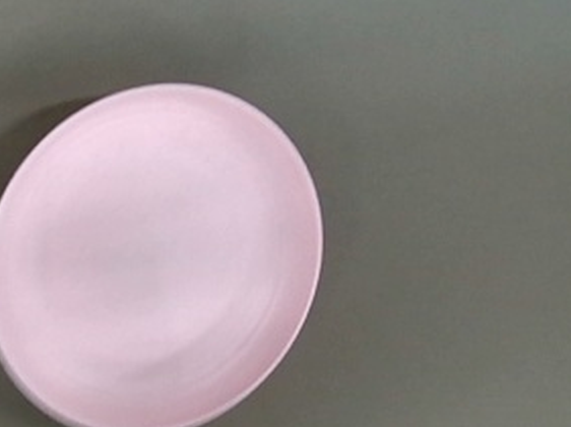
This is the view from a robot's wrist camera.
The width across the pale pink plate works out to 19.9 cm.
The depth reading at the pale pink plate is 45.3 cm.
